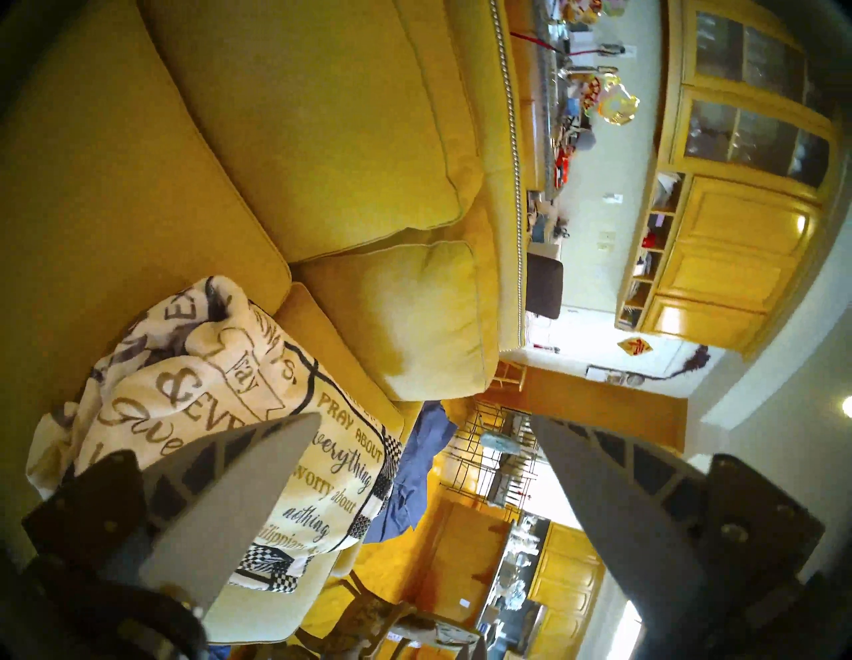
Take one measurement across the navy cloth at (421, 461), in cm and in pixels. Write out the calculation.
True span ≈ 121.7 cm
Edges: (388, 539), (444, 411)
Span in pixels = √((444 - 388)² + (539 - 411)²) = 140 px
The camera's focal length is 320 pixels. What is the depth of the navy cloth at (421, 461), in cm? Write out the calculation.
Depth = focal length × true span / span in pixels = 320 × 121.7 / 140 = 278.2 cm
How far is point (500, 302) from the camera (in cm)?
94.3
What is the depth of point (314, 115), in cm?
36.3
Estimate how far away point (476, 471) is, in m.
4.160
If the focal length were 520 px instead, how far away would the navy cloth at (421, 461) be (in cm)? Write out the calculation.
Depth = focal length × true span / span in pixels = 520 × 121.7 / 140 = 452.0 cm
